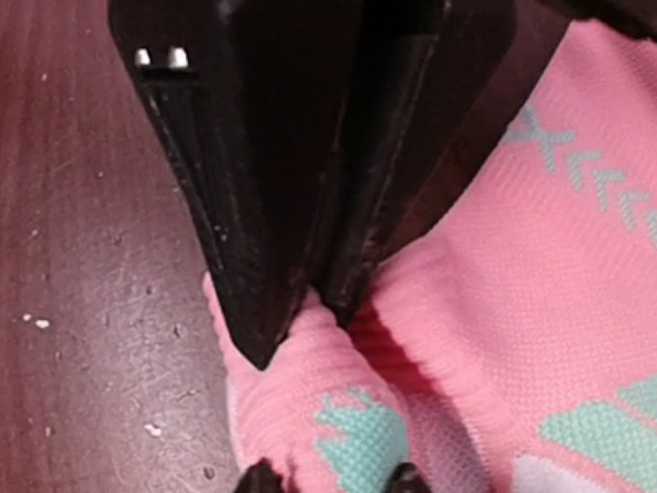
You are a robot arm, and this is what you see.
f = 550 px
Estimate the distance that separates the surface at (x=262, y=151) and the surface at (x=491, y=39). Measure in centimetres. Answer in a sentence.
The distance is about 4.1 cm.
I wonder if the surface at (x=313, y=73) is further away from the camera than the surface at (x=327, y=434). True or false?
false
Depth to the surface at (x=491, y=39), please. Measure in centimetres. Answer in a sentence.
The surface at (x=491, y=39) sits about 8.1 cm away.
Which sits in front relative to the camera, the surface at (x=361, y=212) or the surface at (x=512, y=215)? Answer in a sentence.
The surface at (x=361, y=212) is in front.
How far off is the surface at (x=408, y=219) from whoever took this picture (centimetres)? Answer in a sentence.
The camera is 13.8 cm from the surface at (x=408, y=219).
